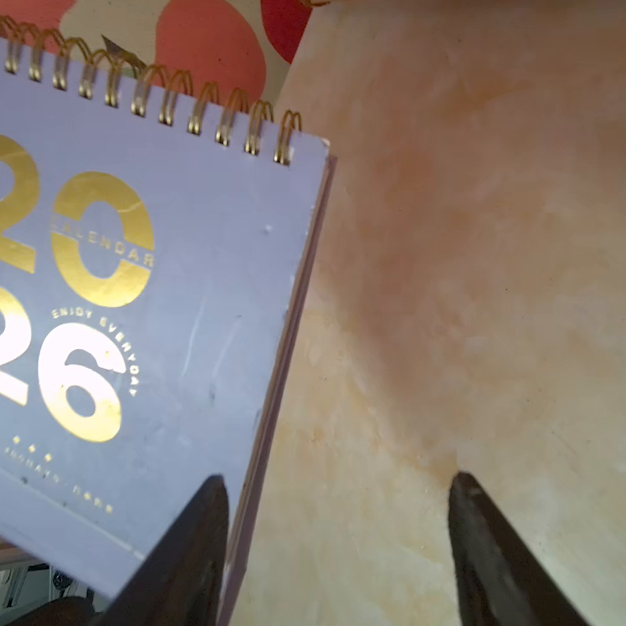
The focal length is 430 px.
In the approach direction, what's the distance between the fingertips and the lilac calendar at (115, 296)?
60 mm from the fingertips.

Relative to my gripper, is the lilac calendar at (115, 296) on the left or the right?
The answer is left.

